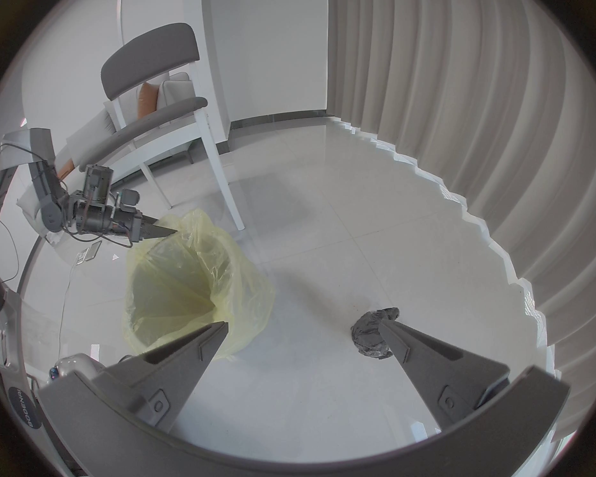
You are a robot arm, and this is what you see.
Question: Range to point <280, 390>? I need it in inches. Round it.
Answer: Depth: 11 inches.

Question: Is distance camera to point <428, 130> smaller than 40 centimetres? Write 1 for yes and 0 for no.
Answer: 0

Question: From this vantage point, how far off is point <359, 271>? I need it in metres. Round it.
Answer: 0.48 metres or so.

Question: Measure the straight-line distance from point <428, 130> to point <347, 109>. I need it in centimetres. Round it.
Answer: I'd say 98 centimetres.

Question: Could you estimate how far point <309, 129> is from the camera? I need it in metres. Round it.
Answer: Around 1.43 metres.

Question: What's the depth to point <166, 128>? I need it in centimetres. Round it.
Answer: It's 28 centimetres away.

